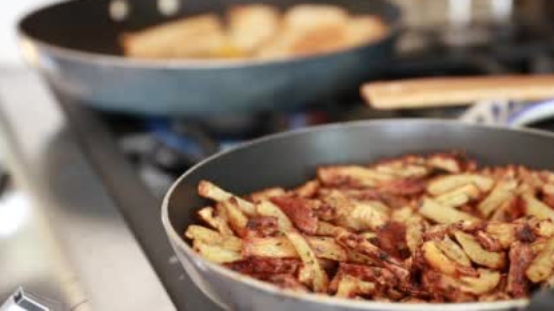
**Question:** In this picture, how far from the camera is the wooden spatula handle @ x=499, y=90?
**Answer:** 95.7 cm

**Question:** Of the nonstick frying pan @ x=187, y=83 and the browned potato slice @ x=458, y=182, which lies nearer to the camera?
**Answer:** the browned potato slice

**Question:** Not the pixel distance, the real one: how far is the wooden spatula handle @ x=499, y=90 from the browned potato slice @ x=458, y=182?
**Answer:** 10.1 cm

